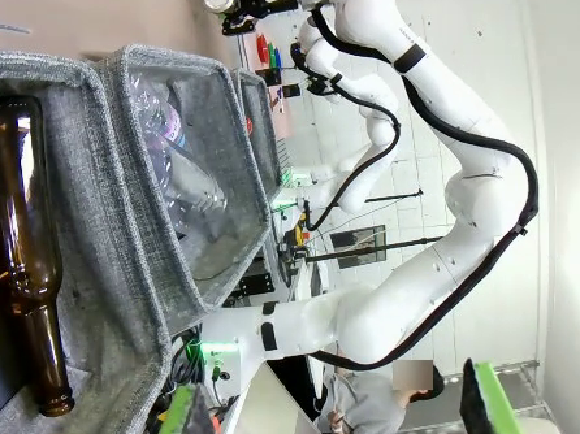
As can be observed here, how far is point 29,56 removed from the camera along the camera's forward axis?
0.207 meters

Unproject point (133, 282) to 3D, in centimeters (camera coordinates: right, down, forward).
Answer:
(-11.0, 4.4, 31.6)

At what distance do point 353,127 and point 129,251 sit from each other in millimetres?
3139

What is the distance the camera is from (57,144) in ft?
0.931

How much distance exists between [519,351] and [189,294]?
3945 mm

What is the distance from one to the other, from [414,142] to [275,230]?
5.755ft

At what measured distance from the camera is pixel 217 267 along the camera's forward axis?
1.563 ft

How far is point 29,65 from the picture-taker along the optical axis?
0.694 feet

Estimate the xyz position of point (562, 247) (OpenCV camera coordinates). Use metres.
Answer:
(2.017, 0.193, 3.094)

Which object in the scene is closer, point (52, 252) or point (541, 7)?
point (52, 252)

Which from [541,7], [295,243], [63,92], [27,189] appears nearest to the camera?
[27,189]

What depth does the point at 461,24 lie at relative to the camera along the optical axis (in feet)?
10.312

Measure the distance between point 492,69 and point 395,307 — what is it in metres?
3.006

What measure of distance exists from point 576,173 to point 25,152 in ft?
10.902

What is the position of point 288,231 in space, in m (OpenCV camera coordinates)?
(-0.010, 0.072, 2.300)

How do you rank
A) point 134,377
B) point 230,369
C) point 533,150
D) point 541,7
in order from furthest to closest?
1. point 533,150
2. point 541,7
3. point 230,369
4. point 134,377

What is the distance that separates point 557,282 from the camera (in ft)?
10.500

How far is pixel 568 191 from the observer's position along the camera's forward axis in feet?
9.587

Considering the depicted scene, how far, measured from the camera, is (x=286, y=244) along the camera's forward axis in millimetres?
2237

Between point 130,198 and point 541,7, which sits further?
point 541,7

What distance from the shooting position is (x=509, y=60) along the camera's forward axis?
124.13 inches

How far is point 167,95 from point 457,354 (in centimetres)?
365.4

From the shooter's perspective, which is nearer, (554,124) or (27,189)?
(27,189)
